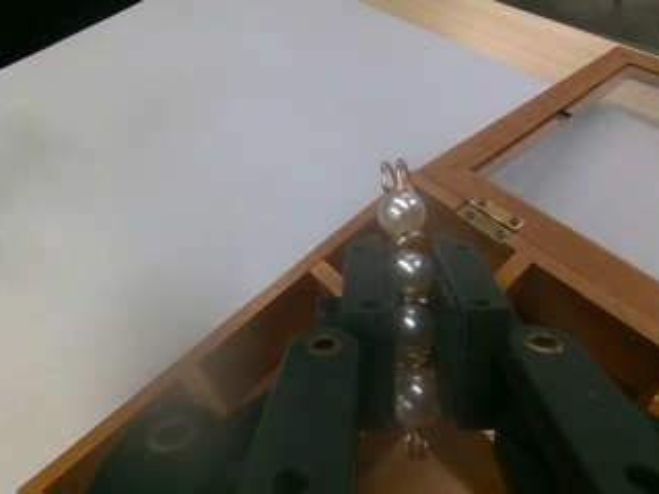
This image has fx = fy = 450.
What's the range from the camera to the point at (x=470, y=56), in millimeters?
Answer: around 331 millimeters
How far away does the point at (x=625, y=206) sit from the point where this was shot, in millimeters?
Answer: around 230 millimeters
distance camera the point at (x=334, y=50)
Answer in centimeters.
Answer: around 37.2 centimeters
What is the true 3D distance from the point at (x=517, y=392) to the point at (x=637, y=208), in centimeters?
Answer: around 22.4 centimeters
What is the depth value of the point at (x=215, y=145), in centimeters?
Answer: around 32.8 centimeters
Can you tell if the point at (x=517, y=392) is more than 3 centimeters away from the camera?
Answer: yes
